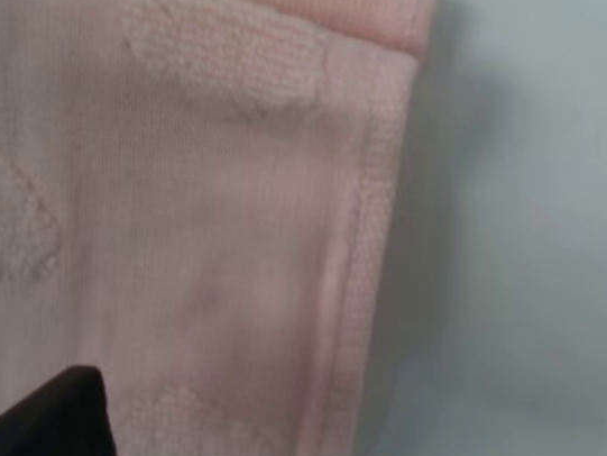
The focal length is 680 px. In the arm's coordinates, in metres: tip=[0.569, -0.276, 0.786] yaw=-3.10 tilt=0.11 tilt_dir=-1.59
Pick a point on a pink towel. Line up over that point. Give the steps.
Pink towel: at (193, 143)
Where the gripper would land: (355, 313)
Offset right in the picture ≈ -0.034 m
Offset up in the picture ≈ 0.035 m
Picture right, in the arm's axes = (cos(yaw), sin(yaw)) = (cos(-3.10), sin(-3.10)) = (-0.999, -0.042)
Picture up, in the arm's axes = (-sin(yaw), cos(yaw)) = (0.042, -0.999)
Move = offset right · picture right + offset up · picture up = -0.034 · (-0.999, -0.042) + 0.035 · (0.042, -0.999) = (0.035, -0.034) m
Target = tip + move = (0.569, -0.276) + (0.035, -0.034) = (0.604, -0.310) m
Length of the move = √(0.035² + (-0.034)²) = 0.049 m
Already lined up (within 0.02 m)? 0.049 ≥ 0.02, so no
